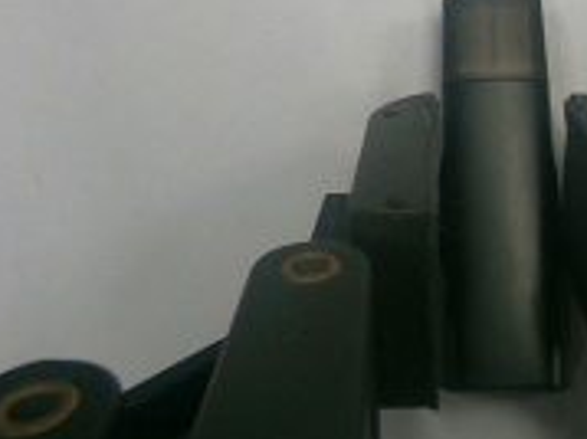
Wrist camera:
the small dark block at (493,188) distance from viewpoint ... 8.9 centimeters
3D dist the spot at (365,342) to the small dark block at (493,188) ... 3.5 centimeters
lens-to-spot at (93,319) distance ... 11.7 centimeters
range to the spot at (277,119) ... 11.6 centimeters
line length the spot at (513,57) to the spot at (355,11) ... 3.4 centimeters
which farther the spot at (513,57) vs the spot at (365,342) ... the spot at (513,57)
camera depth of the spot at (83,60) ... 12.7 centimeters
the spot at (355,11) depth from viewpoint ... 11.7 centimeters
